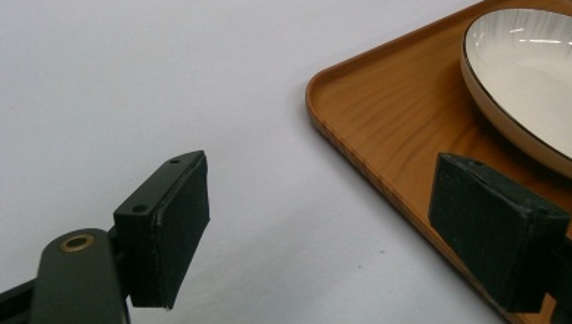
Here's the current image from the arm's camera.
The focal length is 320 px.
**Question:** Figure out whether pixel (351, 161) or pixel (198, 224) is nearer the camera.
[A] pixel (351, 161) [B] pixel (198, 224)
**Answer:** B

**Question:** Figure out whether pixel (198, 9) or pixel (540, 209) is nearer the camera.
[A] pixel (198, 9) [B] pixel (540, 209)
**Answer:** B

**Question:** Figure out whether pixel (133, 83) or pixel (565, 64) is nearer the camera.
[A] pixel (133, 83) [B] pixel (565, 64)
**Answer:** A

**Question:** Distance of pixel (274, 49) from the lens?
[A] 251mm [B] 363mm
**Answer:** A

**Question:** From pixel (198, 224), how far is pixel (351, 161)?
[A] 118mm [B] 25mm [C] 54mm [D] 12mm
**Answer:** A

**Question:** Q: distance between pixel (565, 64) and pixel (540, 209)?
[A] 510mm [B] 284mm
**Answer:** B

